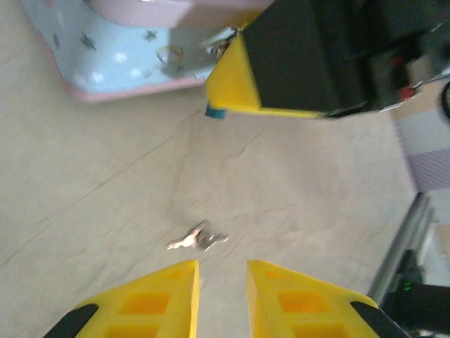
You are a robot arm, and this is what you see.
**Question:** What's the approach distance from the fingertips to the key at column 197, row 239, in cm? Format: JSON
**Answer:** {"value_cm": 9.0}

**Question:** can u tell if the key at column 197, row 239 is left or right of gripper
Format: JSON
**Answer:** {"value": "left"}

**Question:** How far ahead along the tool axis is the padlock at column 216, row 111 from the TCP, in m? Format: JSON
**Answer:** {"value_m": 0.094}

